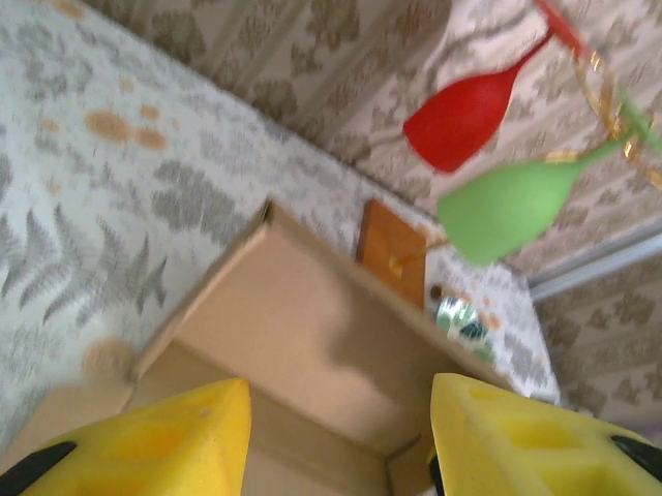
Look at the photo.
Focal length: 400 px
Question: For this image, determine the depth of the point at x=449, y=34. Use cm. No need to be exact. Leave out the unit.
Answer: 49

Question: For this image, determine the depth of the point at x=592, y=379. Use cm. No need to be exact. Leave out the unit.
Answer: 76

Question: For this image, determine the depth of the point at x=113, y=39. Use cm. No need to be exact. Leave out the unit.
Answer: 46

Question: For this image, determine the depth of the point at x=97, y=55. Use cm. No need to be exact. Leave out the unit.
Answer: 44

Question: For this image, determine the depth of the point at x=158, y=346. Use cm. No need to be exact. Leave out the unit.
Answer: 28

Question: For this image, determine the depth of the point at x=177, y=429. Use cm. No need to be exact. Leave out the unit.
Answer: 7

